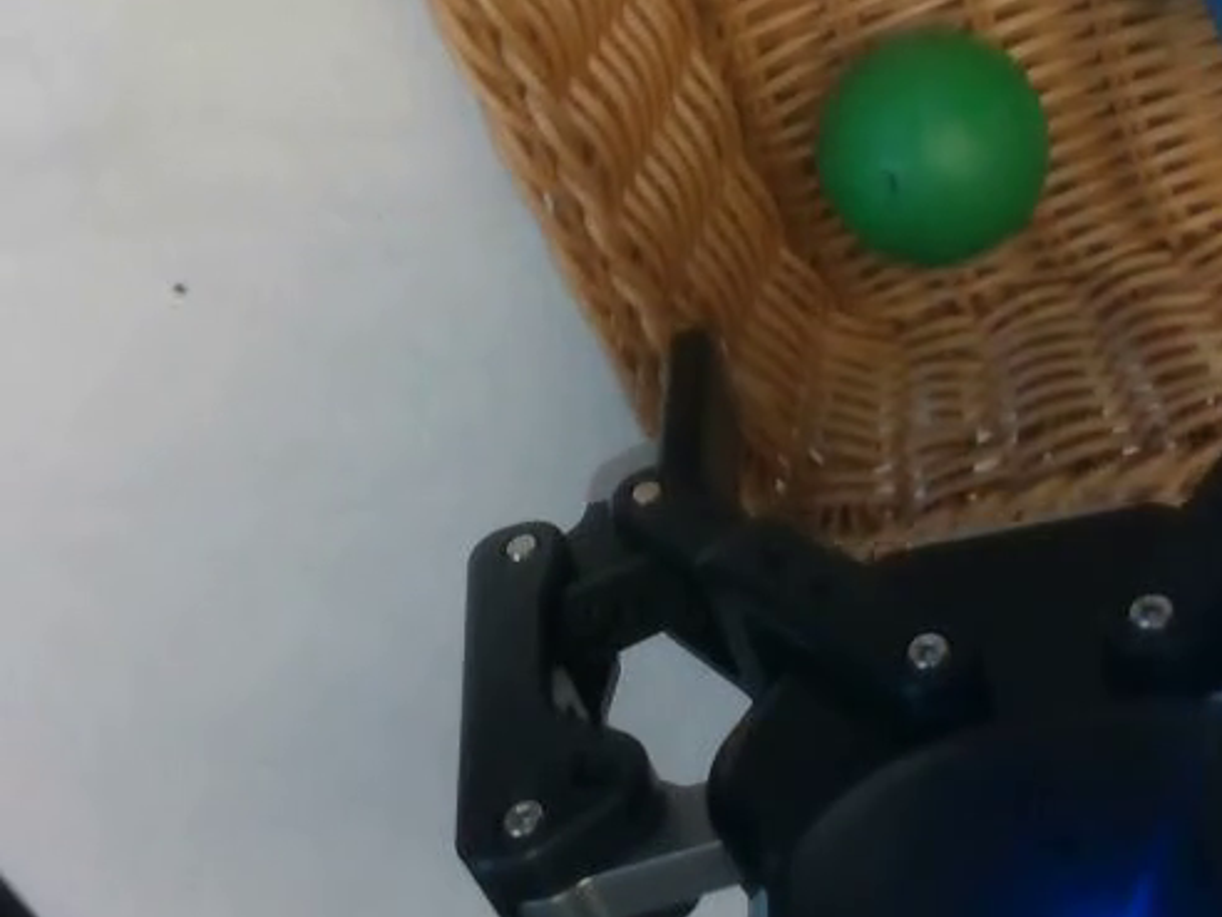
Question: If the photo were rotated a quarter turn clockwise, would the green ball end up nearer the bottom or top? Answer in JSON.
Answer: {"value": "bottom"}

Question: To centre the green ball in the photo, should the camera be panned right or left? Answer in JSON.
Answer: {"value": "right"}

